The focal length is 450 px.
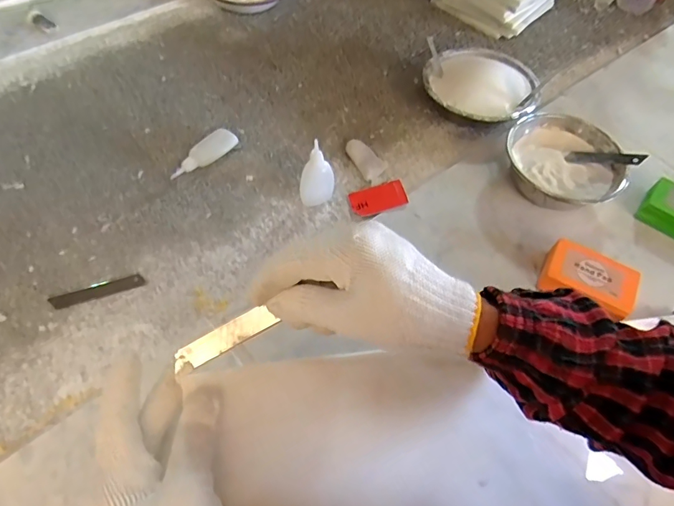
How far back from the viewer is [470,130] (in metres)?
0.664

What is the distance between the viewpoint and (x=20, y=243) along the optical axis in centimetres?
52.9

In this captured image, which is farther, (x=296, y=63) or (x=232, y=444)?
(x=296, y=63)

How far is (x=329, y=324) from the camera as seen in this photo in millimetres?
286

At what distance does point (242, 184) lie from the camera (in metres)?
0.594

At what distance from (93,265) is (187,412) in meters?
0.298

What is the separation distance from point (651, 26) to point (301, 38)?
2.194 feet

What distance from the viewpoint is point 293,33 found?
0.780m

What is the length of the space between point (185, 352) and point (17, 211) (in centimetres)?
39.9

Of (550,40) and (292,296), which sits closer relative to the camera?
(292,296)

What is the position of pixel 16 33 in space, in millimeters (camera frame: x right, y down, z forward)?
(-509, -348, 716)

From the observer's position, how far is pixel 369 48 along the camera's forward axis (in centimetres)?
76.4

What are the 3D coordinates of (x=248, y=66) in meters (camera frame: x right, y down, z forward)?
(-0.143, -0.300, 0.726)

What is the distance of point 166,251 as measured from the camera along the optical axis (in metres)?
0.527

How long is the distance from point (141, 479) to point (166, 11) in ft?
2.551

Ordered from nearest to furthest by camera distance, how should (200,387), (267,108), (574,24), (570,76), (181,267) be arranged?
1. (200,387)
2. (181,267)
3. (267,108)
4. (570,76)
5. (574,24)

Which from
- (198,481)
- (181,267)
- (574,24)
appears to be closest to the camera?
(198,481)

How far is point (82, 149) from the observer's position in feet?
2.006

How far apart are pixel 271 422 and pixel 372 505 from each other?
112 millimetres

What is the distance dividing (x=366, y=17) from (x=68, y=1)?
0.513m

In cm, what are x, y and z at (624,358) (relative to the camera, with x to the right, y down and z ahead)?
(17.6, 6.4, 27.6)

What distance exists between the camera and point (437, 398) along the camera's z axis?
0.371m

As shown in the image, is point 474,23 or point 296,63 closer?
point 296,63
